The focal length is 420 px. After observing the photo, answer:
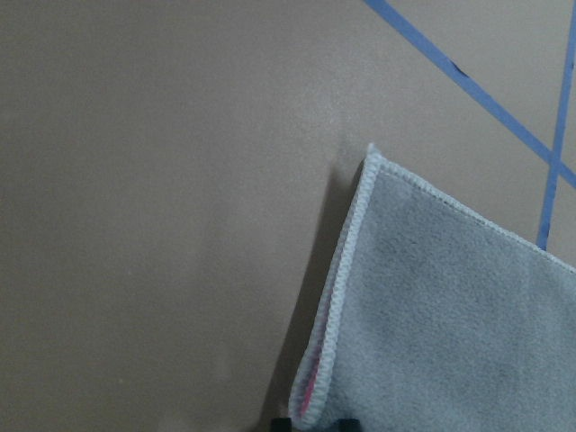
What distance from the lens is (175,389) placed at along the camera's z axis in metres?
0.14

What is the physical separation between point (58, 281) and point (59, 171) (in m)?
0.04

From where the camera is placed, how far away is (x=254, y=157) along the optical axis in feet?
0.55

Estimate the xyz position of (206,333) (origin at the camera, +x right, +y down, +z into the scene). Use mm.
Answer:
(-29, 42, 151)

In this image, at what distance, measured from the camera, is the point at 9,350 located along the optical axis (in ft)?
0.40

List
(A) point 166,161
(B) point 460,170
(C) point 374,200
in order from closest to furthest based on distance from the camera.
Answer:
(A) point 166,161 < (C) point 374,200 < (B) point 460,170

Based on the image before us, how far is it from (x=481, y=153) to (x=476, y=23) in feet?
0.26

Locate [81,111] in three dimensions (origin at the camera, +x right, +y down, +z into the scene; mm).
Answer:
(-69, -36, 139)

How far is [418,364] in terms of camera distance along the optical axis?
0.19m

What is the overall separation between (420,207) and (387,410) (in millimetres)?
91

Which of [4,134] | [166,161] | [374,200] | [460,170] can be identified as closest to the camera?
[4,134]

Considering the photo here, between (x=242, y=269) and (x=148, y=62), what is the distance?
8.4 centimetres

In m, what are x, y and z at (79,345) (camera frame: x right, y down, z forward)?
(-0.066, 0.040, 0.132)

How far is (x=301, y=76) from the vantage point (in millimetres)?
184

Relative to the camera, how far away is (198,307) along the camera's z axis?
0.15 meters

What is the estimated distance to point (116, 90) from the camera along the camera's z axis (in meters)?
0.15

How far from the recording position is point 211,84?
0.534 ft

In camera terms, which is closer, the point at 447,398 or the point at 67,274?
the point at 67,274

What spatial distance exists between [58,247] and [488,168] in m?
0.22

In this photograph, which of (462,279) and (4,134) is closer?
(4,134)

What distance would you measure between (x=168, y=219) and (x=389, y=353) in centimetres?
10.9

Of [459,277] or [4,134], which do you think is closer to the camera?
[4,134]

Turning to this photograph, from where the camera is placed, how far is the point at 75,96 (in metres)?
0.14
